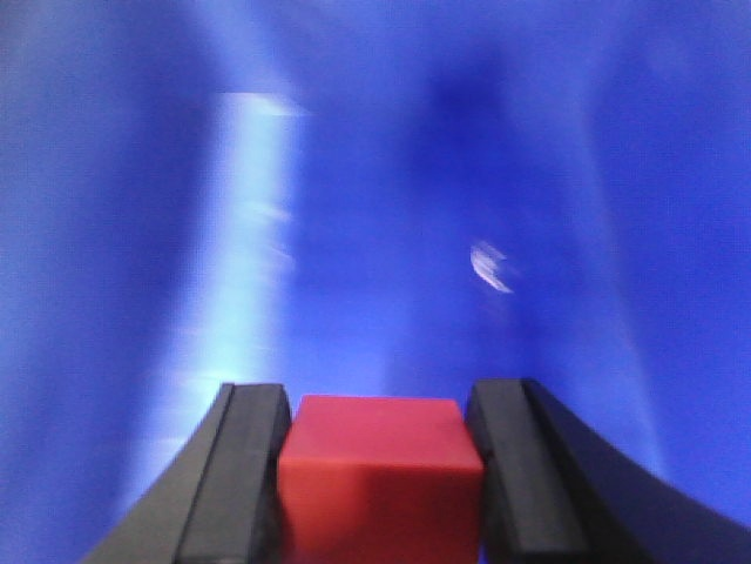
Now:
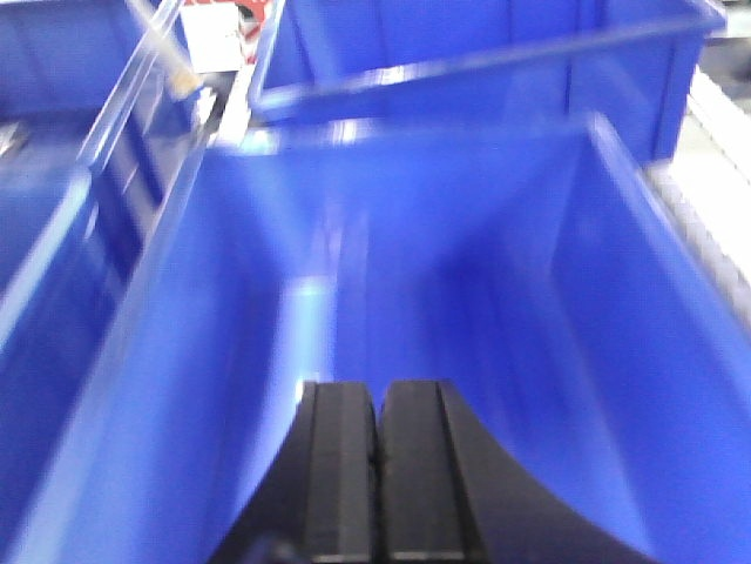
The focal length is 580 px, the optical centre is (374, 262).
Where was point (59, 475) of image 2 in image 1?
out of view
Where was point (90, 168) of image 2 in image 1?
out of view
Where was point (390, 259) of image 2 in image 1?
[375, 75]
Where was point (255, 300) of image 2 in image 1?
[186, 121]
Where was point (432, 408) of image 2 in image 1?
on the gripper
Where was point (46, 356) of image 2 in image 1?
out of view
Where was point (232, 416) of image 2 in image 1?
[155, 288]
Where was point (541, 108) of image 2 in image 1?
out of view
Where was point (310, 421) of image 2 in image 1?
on the gripper
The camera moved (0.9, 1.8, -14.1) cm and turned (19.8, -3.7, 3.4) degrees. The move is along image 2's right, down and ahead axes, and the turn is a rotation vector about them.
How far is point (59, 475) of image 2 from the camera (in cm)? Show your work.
Match in image 1: out of view, so can't triangulate
Depth by eye ≈ 27.2 cm
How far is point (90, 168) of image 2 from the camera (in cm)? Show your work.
Match in image 1: out of view, so can't triangulate
Depth by eye ≈ 48.0 cm
